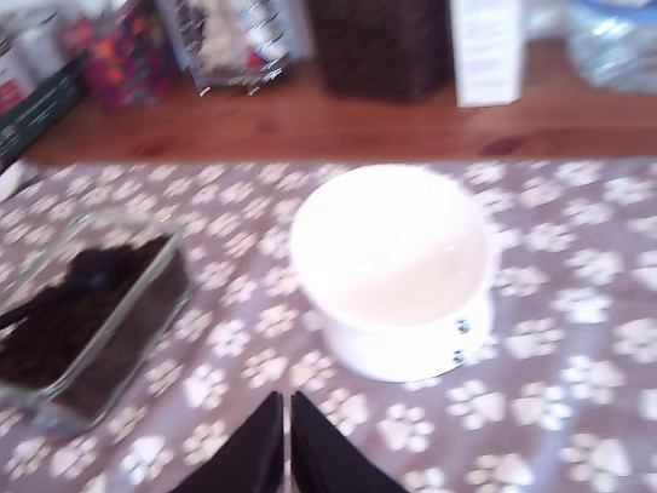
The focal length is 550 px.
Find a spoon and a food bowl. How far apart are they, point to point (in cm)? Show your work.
Spoon: at (17, 317), depth ≈ 42.4 cm
Food bowl: at (391, 261), depth ≈ 38.6 cm
Gap across the image ≈ 28.4 cm
Depth gap = 42.4 - 38.6 = 3.8 cm
Distance = √(gap across the image² + depth gap²) = √(28.4² + 3.8²) = 28.7 cm
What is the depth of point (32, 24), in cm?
80.1
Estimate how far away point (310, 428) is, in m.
0.108
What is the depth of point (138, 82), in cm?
76.5
